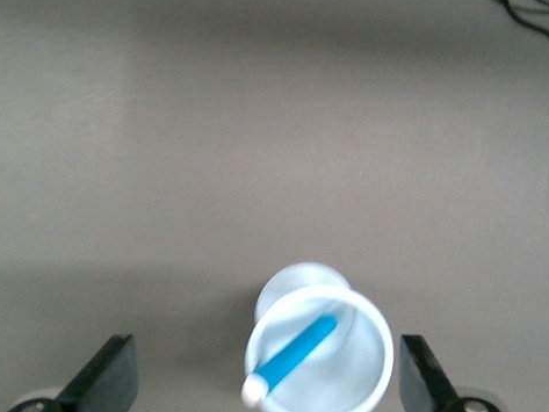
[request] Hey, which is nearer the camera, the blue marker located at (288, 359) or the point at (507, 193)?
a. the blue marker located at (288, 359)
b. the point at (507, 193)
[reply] a
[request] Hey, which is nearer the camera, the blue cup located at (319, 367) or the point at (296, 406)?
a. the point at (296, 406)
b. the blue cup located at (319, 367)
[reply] a
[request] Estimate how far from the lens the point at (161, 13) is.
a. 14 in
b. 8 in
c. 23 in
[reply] a
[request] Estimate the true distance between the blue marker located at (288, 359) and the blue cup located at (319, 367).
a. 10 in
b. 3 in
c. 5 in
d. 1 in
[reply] b
